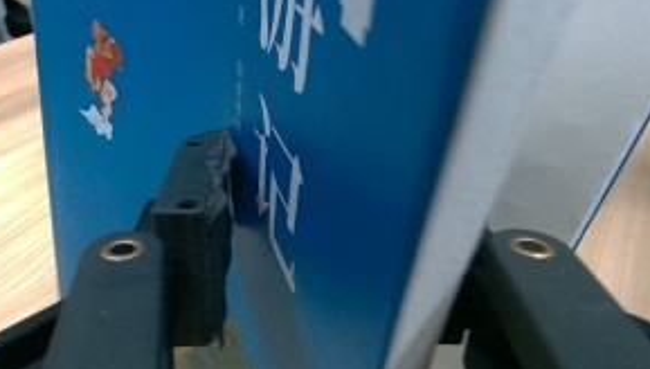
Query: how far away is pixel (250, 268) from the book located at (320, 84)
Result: around 47 millimetres
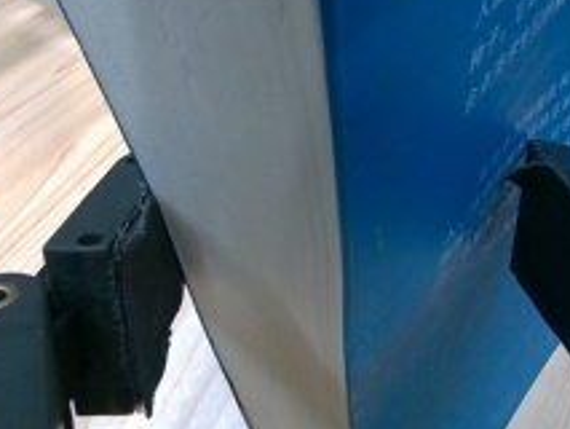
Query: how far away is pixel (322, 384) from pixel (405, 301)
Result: around 19 millimetres
